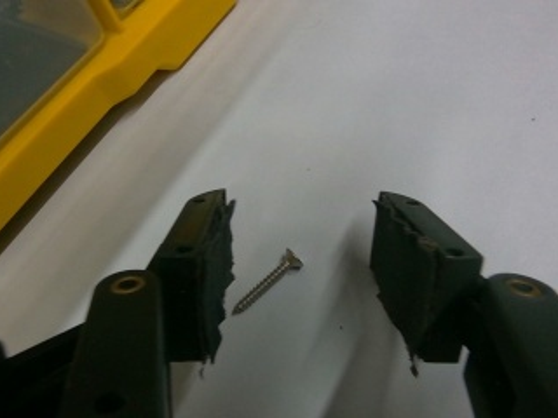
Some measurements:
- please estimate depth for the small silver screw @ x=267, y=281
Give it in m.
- Roughly 0.113 meters from the viewpoint.
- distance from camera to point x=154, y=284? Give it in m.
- It's about 0.067 meters away.
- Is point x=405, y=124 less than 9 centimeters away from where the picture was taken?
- Nope
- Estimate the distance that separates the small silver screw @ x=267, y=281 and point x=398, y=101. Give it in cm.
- That's roughly 8.1 centimeters.
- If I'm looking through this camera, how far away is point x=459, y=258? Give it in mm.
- I'd estimate 69 millimeters.
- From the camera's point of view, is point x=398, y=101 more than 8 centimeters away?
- Yep
